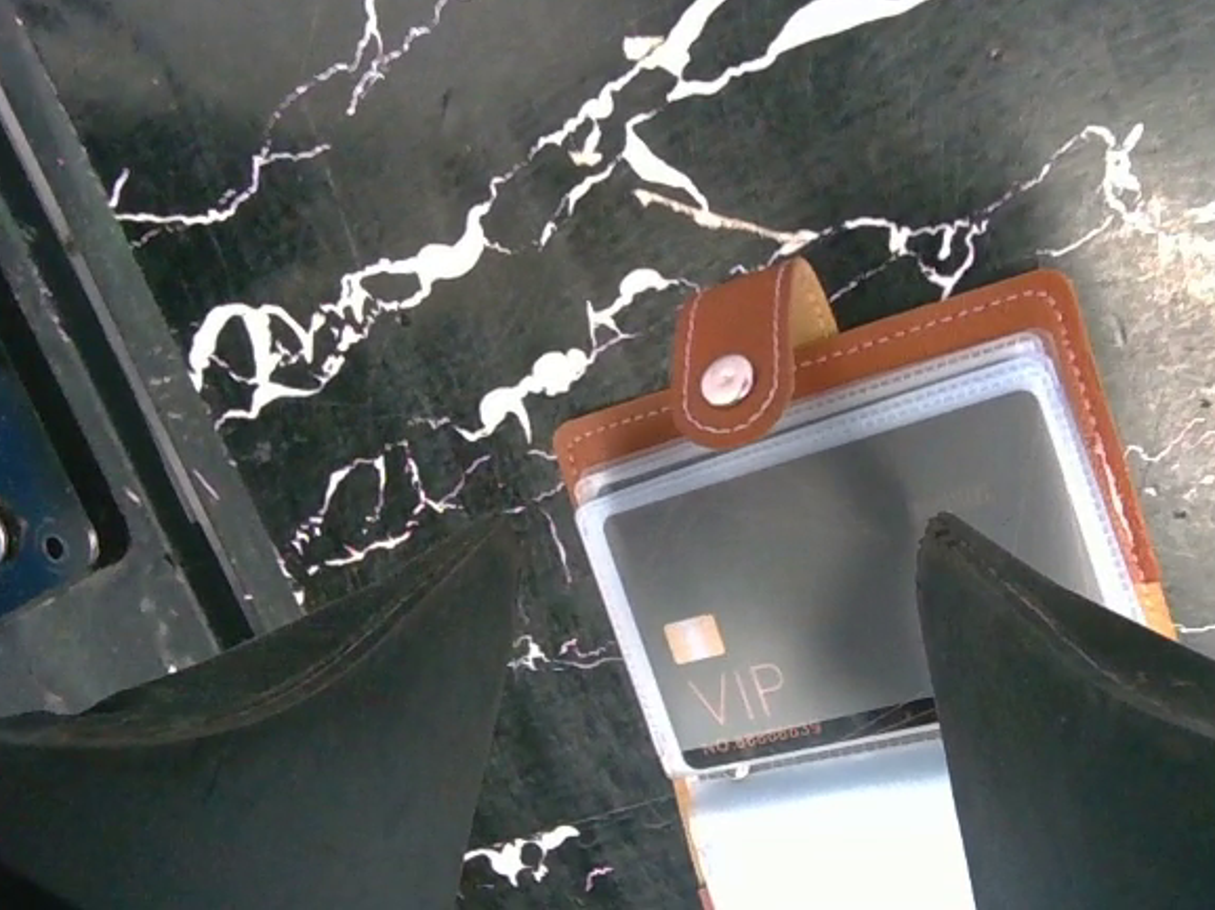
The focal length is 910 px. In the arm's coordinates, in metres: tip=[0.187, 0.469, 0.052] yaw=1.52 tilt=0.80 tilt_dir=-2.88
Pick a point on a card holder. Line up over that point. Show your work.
Card holder: at (759, 480)
Spot straight below the gripper: (752, 501)
Gap right in the image ≈ 0.002 m
Gap up in the image ≈ 0.004 m
Image right, in the arm's axes = (cos(yaw), sin(yaw)) = (cos(1.52), sin(1.52)) = (0.051, 0.999)
Image up, in the arm's axes = (-sin(yaw), cos(yaw)) = (-0.999, 0.051)
Move = gap right · image right + gap up · image up = 0.002 · (0.051, 0.999) + 0.004 · (-0.999, 0.051) = (-0.004, 0.002) m
Target = tip + move = (0.187, 0.469) + (-0.004, 0.002) = (0.183, 0.471) m
Length of the move = √((-0.004)² + 0.002²) = 0.004 m
Lined up before the move (within 0.02 m)? 0.004 < 0.02, so yes
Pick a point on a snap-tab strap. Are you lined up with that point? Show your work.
Snap-tab strap: at (759, 316)
Spot straight below the gripper: (752, 501)
Gap right in the image ≈ 0.005 m
Gap up in the image ≈ 0.034 m
Image right, in the arm's axes = (cos(yaw), sin(yaw)) = (cos(1.52), sin(1.52)) = (0.051, 0.999)
Image up, in the arm's axes = (-sin(yaw), cos(yaw)) = (-0.999, 0.051)
Move = gap right · image right + gap up · image up = 0.005 · (0.051, 0.999) + 0.034 · (-0.999, 0.051) = (-0.034, 0.007) m
Target = tip + move = (0.187, 0.469) + (-0.034, 0.007) = (0.153, 0.476) m
Length of the move = √((-0.034)² + 0.007²) = 0.035 m
Lined up (within 0.02 m)? 0.035 ≥ 0.02, so no
